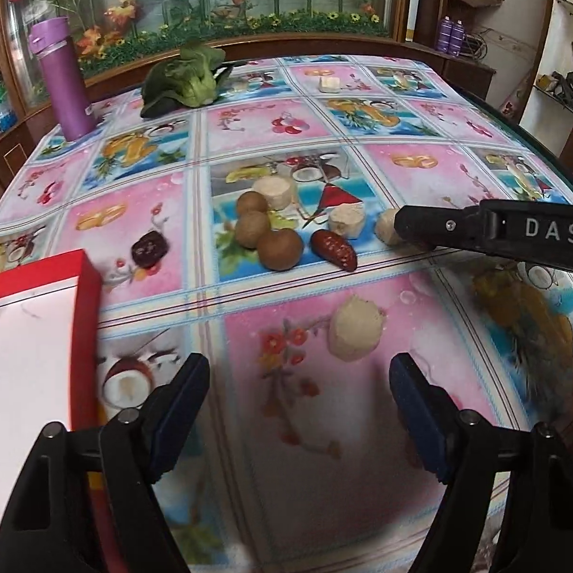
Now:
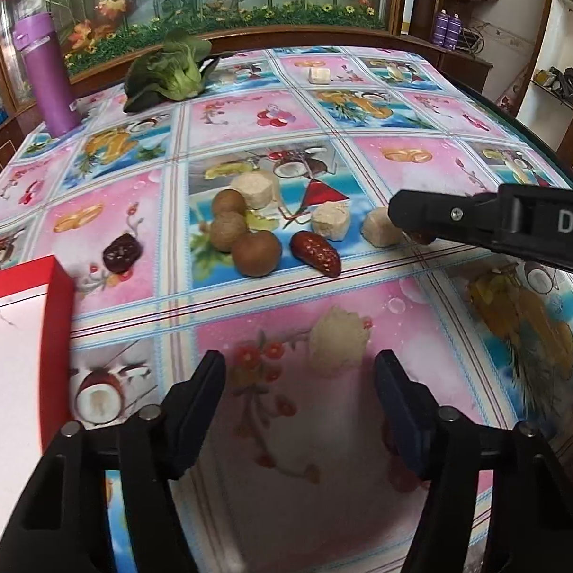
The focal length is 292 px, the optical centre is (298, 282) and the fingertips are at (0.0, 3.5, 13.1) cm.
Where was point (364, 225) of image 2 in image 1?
[377, 225]
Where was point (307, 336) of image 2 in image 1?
[327, 324]
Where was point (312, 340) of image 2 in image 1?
[332, 327]
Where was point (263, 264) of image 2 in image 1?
[286, 260]
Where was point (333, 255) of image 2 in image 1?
[350, 252]
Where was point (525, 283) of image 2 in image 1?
[526, 279]
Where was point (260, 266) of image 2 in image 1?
[283, 261]
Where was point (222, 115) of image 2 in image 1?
[238, 122]
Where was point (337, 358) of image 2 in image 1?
[356, 343]
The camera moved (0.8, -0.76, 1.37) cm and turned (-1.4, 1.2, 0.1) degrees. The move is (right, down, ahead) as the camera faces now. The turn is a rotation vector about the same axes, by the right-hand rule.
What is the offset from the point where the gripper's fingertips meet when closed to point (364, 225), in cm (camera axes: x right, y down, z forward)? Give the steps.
Match in image 1: (377, 225)
Lens distortion: small
With the camera's turn undone = (377, 225) rotated by (1.4, -1.2, -0.1) degrees = (371, 218)
Parallax in x = 371 - 364 = 7 px, too small to triangulate
Depth ≈ 16.7 cm
Right of the camera ≈ 3.9 cm
Down from the camera ≈ -3.4 cm
From the fingertips = (right, down, depth) - fingertips = (3.9, -3.4, 16.7) - (0.0, 3.5, 13.1) = (3.9, -6.9, 3.6) cm
Would closing now pinch that exact spot? no
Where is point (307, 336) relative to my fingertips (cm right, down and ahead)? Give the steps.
Match in image 1: (327, 324)
Lens distortion: small
With the camera's turn undone = (327, 324) rotated by (1.4, -1.2, -0.1) degrees = (321, 317)
Parallax in y = 317 - 336 = -19 px
Pixels from centre = 317 - 282 = 35 px
Depth = (focal length · move down - pixels from centre · move ahead) / parallax = (292 · (-0.76) - 35 · 1.37) / (-19) = (-221.92 - 47.95) / (-19) = -269.87 / (-19) = 14.2 cm
Right of the camera = (x - centre x) · depth / focal length = (307 - 298) · 14.2 / 292 = 0.4 cm
Down from the camera = (y - centre y) · depth / focal length = (336 - 282) · 14.2 / 292 = 2.6 cm
From the fingertips = (right, down, depth) - fingertips = (0.4, 2.6, 14.2) - (0.0, 3.5, 13.1) = (0.4, -0.9, 1.1) cm
Would closing now pinch that exact spot? maybe
